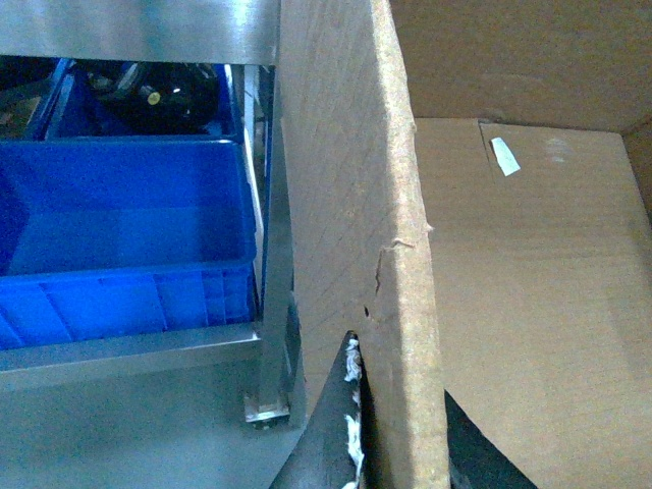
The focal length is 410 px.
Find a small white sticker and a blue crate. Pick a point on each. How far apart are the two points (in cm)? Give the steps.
Small white sticker: pixel (507, 163), depth ~ 32.1 cm
Blue crate: pixel (77, 116), depth ~ 91.9 cm
Gap across the image ~ 75.2 cm
Depth gap = 91.9 - 32.1 = 59.8 cm
Total distance = sqrt(gap across the image**2 + depth gap**2) = sqrt(75.2**2 + 59.8**2) = 96.1 cm
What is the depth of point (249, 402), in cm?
91.4
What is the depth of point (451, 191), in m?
0.301
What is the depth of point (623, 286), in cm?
31.5
